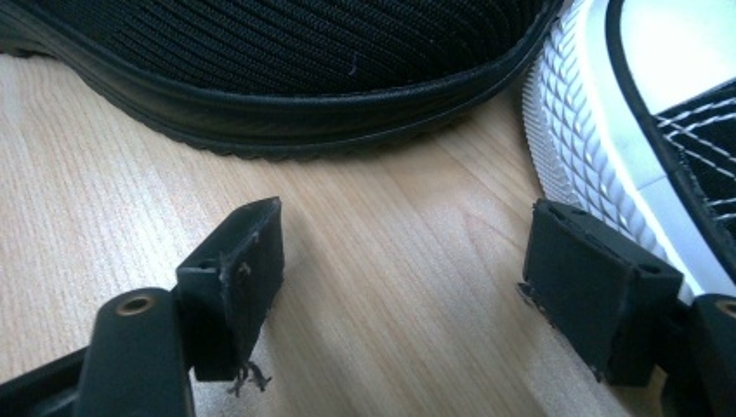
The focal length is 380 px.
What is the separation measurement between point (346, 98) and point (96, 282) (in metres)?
0.087

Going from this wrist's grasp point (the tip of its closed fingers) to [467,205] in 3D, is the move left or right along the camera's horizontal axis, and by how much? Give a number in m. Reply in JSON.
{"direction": "right", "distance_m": 0.022}

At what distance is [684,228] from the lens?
71mm

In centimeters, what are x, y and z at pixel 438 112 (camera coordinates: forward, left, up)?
(11.3, -2.2, 2.9)

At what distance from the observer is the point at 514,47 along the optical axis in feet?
0.354

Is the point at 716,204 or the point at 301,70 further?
the point at 301,70

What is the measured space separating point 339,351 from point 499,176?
73 mm

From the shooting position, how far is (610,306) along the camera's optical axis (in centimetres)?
6.4

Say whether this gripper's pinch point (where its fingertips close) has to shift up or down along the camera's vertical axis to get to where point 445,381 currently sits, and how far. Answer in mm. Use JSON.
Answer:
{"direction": "down", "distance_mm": 34}

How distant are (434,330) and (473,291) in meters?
0.016

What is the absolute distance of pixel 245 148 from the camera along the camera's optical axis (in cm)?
12.0

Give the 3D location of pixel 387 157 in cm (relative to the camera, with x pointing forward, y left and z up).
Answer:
(12.5, -0.7, 1.7)

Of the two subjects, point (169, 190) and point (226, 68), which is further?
point (169, 190)

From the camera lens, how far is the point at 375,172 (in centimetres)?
12.2

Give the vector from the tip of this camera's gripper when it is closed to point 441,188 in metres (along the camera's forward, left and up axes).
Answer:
(0.007, -0.015, 0.015)

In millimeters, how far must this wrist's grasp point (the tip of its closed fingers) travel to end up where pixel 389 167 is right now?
24

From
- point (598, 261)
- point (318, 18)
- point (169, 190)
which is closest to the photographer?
point (598, 261)

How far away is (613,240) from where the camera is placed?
7.0 cm

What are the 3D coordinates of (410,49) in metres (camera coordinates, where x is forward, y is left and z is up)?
(0.098, -0.012, 0.042)

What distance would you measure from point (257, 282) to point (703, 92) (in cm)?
9.4

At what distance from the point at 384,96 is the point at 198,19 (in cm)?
5.2

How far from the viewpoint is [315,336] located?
9.8 centimetres

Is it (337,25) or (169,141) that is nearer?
(337,25)

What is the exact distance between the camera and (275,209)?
0.085 m

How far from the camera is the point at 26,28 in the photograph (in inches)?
4.72

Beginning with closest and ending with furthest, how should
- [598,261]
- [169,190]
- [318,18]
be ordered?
[598,261], [318,18], [169,190]

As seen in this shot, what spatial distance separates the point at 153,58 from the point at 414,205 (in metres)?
0.084
